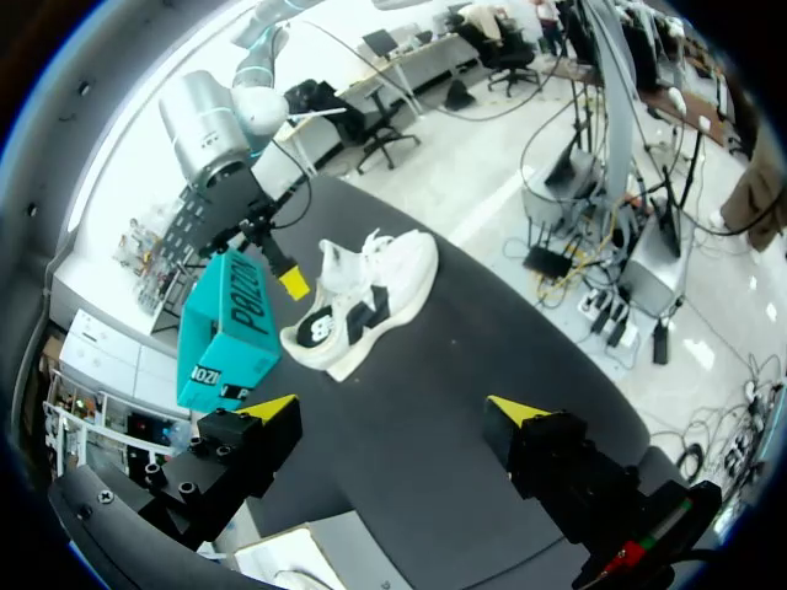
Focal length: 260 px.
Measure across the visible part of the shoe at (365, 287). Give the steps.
Actual size ≈ 24.2 cm
Opposite edges: (329, 373), (388, 236)
Size in pixels = √((388 − 329)² + (373 − 236)²) = 149 px
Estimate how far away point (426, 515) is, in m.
0.255
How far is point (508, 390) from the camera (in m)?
0.290
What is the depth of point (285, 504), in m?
0.350
